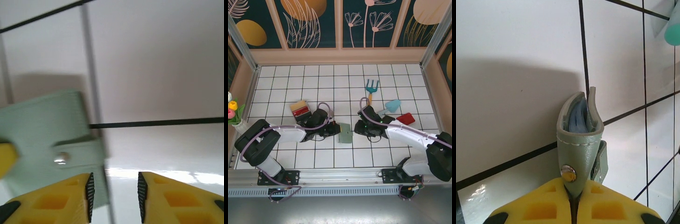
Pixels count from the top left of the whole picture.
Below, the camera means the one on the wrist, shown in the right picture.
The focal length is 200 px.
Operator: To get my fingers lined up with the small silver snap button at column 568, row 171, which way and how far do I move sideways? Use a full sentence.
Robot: Seen from the wrist camera, the small silver snap button at column 568, row 171 is offset from the fingertips by 0.1 inches left.
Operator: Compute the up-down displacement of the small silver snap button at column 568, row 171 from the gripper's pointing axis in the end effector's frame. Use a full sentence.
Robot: In the tool frame, the small silver snap button at column 568, row 171's up/down displacement from the approach line is 0.8 inches up.
